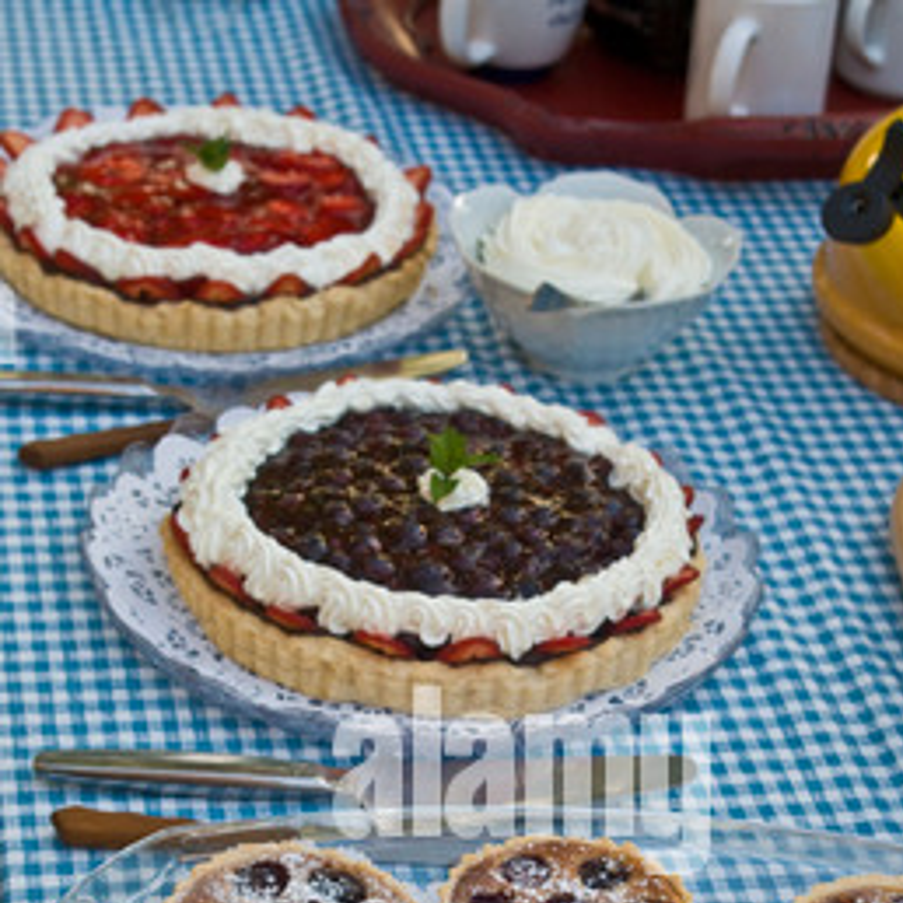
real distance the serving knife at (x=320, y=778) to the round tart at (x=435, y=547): 0.16 metres.
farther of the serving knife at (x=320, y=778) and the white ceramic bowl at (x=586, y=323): The white ceramic bowl.
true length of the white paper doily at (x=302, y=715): 0.32 metres.
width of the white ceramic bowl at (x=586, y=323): 0.13 metres.
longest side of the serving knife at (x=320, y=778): 0.29 metres.
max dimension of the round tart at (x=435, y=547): 0.26 metres.
